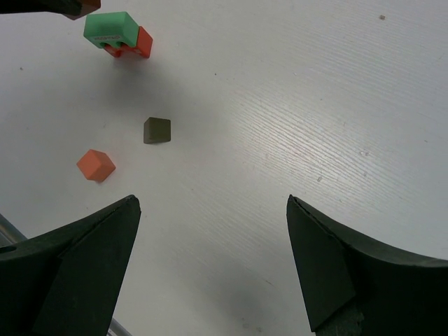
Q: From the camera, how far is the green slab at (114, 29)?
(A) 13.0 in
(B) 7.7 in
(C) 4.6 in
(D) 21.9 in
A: (A)
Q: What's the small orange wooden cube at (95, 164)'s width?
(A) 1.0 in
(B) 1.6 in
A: (B)
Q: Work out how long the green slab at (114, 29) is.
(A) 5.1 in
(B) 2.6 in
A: (B)
